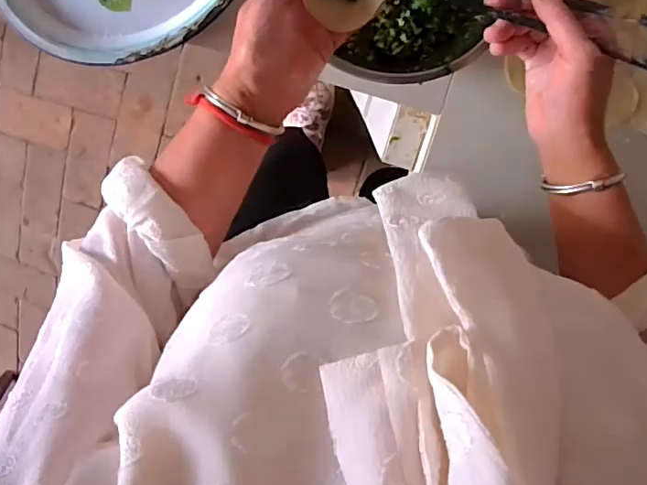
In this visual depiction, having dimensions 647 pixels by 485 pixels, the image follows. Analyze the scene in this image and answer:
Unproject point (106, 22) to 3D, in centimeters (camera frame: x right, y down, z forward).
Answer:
(-22.5, -21.8, 51.3)

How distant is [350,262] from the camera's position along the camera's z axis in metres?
0.263

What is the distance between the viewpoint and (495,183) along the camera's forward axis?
0.571m

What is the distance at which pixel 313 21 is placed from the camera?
16.40 inches

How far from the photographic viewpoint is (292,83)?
39.7 centimetres

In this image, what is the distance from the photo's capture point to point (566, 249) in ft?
1.284

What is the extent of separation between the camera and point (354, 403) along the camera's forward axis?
20.5 cm

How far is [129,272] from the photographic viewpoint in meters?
0.361

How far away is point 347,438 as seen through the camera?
0.197 metres

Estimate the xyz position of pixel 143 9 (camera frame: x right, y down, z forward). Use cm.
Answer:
(-18.4, -22.8, 51.0)

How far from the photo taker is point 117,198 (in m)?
0.365
